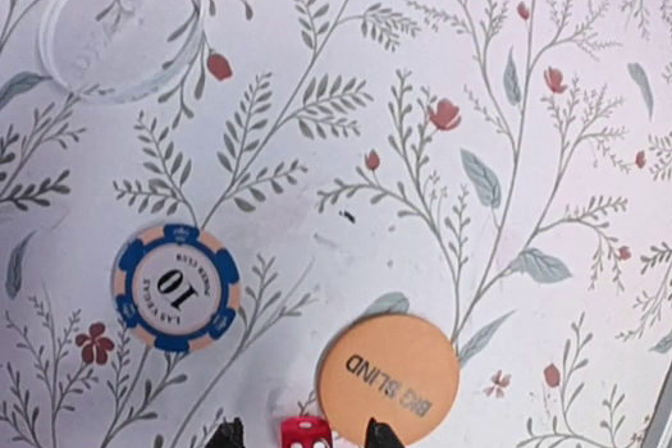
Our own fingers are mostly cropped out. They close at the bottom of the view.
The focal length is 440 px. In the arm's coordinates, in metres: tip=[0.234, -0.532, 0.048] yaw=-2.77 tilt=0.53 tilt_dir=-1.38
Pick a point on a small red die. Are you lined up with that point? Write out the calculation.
Small red die: pixel (305, 434)
Spot straight below the gripper: (291, 389)
Offset right in the picture ≈ 0.003 m
Offset up in the picture ≈ -0.011 m
Picture right, in the arm's axes = (cos(yaw), sin(yaw)) = (cos(-2.77), sin(-2.77)) = (-0.932, -0.363)
Picture up, in the arm's axes = (-sin(yaw), cos(yaw)) = (0.363, -0.932)
Move = offset right × picture right + offset up × picture up = 0.003 × (-0.932, -0.363) + (-0.011) × (0.363, -0.932) = (-0.007, 0.009) m
Goal = tip + move = (0.234, -0.532) + (-0.007, 0.009) = (0.227, -0.523) m
Length of the move = √((-0.007)² + 0.009²) = 0.011 m
Lined up (within 0.02 m)? 0.011 < 0.02, so yes
